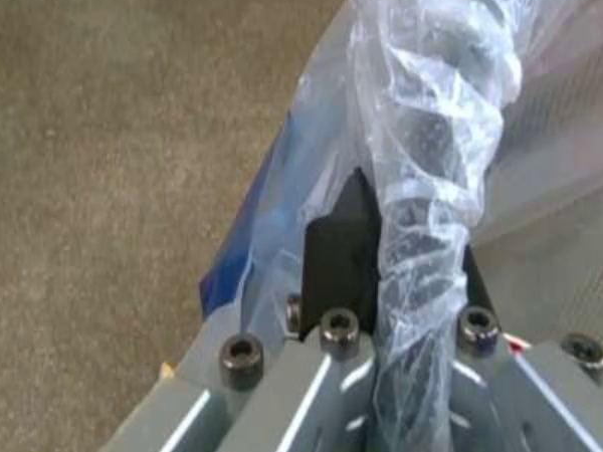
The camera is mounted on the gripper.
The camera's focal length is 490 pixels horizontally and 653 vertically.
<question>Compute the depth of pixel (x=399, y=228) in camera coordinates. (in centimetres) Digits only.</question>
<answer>11.4</answer>
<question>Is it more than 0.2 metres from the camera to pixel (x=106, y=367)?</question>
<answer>Yes</answer>
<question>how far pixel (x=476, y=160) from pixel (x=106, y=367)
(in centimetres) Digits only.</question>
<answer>37.1</answer>
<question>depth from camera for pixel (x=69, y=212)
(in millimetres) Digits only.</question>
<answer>455</answer>
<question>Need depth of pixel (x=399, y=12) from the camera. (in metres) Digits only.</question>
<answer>0.123</answer>
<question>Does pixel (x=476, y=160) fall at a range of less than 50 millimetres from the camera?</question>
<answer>No</answer>
